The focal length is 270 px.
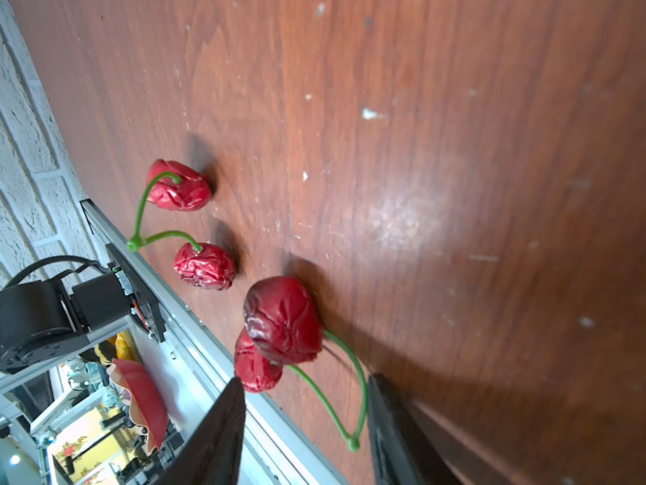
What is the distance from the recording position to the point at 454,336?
0.070 meters

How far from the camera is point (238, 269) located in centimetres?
14.1

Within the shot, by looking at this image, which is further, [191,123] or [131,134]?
[131,134]

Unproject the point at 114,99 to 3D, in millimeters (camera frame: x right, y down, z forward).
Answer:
(-151, -97, 185)

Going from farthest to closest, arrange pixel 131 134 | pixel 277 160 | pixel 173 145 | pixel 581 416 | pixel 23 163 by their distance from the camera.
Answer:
pixel 23 163, pixel 131 134, pixel 173 145, pixel 277 160, pixel 581 416

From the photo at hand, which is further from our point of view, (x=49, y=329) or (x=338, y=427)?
(x=49, y=329)

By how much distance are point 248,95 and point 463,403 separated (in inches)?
4.25

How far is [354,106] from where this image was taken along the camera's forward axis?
66 millimetres

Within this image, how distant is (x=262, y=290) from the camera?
0.090 metres

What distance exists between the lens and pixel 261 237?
11.4 centimetres

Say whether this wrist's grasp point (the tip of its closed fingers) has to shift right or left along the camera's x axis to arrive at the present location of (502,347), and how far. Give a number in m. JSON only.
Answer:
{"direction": "right", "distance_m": 0.047}

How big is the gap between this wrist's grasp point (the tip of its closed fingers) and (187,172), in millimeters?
96

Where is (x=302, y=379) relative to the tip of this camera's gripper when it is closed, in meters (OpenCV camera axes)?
(-0.003, 0.014, 0.038)

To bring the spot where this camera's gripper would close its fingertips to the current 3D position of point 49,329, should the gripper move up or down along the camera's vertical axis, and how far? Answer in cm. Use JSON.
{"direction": "down", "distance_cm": 4.4}

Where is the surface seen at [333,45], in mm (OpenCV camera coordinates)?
(2, -44, 64)

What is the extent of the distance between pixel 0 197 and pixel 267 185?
672mm

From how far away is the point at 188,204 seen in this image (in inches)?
4.74

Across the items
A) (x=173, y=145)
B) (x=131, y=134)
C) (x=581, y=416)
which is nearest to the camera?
(x=581, y=416)

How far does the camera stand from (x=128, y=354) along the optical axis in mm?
729

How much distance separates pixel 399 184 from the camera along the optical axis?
6.5 centimetres

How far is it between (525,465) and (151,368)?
0.699 meters

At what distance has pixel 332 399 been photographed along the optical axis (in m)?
0.121

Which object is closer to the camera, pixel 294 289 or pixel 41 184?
pixel 294 289

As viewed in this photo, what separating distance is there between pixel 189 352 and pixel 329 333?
0.850 feet

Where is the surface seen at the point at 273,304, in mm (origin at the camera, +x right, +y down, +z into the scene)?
(-16, 18, 86)

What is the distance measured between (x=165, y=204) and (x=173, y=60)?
6.0 centimetres

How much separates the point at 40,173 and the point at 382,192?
27.93 inches
